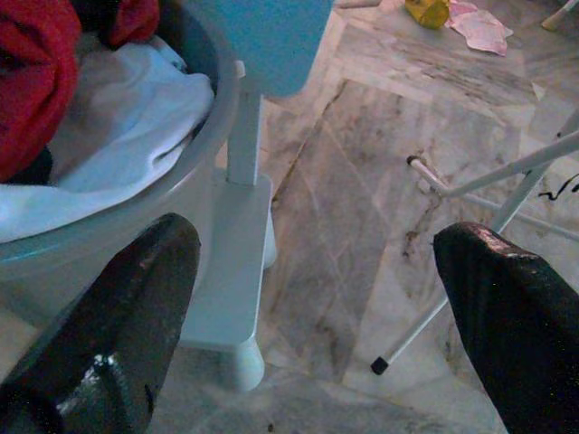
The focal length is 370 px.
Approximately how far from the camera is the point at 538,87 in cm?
130.7

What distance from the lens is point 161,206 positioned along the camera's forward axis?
0.212m

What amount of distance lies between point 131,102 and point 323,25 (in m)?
0.235

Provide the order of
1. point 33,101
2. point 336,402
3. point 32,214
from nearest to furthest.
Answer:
point 32,214 → point 33,101 → point 336,402

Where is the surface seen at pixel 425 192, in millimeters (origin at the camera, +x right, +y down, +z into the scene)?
(371, -54, 994)

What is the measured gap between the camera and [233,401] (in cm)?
68.5

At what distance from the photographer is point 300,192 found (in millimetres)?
948

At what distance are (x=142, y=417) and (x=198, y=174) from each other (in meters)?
0.181

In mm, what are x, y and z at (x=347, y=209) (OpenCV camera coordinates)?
(148, -6, 937)

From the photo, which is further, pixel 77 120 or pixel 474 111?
pixel 474 111

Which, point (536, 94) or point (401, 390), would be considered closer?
point (401, 390)

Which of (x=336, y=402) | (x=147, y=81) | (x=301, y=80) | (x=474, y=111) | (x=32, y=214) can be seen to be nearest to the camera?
(x=32, y=214)

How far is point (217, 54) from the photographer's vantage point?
0.960ft

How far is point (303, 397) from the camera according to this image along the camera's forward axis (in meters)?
0.704

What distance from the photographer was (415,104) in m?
1.176

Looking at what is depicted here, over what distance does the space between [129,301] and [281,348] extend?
2.410 feet

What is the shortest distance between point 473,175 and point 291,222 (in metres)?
0.562

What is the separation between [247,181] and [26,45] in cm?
39.1

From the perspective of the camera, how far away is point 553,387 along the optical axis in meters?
0.060

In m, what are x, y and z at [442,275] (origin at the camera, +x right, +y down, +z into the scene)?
(0.041, 0.017, 0.098)

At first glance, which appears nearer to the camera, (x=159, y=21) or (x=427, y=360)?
(x=159, y=21)

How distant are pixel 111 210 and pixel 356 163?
88.0 cm

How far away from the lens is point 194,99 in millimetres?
271
